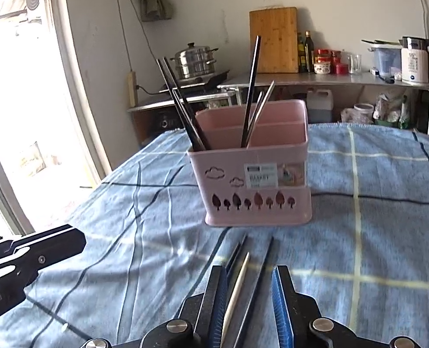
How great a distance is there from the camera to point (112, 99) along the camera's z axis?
1549mm

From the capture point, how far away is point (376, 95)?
1384mm

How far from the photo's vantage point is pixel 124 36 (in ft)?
5.017

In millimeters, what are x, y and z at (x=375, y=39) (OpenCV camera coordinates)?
(863, -792, 1168)

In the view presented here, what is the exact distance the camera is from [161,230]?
0.378 metres

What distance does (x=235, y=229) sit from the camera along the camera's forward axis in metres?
0.345

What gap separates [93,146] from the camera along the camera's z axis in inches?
61.41

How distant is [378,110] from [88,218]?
59.93 inches

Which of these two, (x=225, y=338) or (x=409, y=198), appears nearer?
(x=225, y=338)

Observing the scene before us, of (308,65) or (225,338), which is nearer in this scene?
(225,338)

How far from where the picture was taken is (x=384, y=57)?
1.126 meters

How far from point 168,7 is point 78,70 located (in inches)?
33.44

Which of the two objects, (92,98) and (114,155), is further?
(114,155)

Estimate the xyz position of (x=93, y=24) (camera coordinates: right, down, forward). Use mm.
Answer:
(-748, -918, 1320)

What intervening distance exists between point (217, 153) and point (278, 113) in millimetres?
116

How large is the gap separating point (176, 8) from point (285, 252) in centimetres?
195.7

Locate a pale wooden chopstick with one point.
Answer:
(232, 304)

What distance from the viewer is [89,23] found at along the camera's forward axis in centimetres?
129.8
